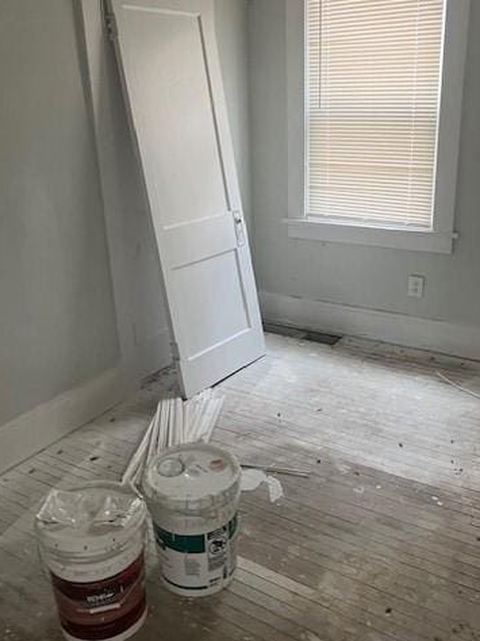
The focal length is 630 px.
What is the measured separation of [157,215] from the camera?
3.06 m

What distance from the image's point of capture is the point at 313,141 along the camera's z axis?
12.4ft

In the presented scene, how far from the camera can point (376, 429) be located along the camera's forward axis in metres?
2.96

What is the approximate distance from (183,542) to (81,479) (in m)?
0.86

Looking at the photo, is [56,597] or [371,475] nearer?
[56,597]

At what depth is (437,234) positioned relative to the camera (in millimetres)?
3491

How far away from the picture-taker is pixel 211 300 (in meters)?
3.40

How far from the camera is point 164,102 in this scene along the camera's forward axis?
3.09 m

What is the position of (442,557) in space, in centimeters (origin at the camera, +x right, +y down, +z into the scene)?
(69, 81, 216)

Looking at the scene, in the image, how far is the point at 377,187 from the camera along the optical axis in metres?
3.63

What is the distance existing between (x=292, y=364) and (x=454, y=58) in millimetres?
1846

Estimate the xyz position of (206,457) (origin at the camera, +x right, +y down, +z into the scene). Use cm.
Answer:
(-11, 45, 206)

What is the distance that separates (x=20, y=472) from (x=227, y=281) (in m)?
1.47

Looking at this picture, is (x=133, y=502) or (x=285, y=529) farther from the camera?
(x=285, y=529)

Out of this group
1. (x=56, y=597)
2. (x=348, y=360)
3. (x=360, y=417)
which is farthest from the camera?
(x=348, y=360)

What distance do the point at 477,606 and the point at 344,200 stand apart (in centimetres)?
243

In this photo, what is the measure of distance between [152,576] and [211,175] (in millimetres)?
2078

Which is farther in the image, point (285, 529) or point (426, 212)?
point (426, 212)

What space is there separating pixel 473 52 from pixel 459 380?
1.70m

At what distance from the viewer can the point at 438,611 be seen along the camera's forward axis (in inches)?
76.9

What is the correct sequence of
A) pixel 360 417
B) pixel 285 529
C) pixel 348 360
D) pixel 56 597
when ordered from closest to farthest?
1. pixel 56 597
2. pixel 285 529
3. pixel 360 417
4. pixel 348 360

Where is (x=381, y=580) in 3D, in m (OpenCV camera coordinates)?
(0.47, 0.85, 2.07)

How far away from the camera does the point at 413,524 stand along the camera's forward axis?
2326 millimetres
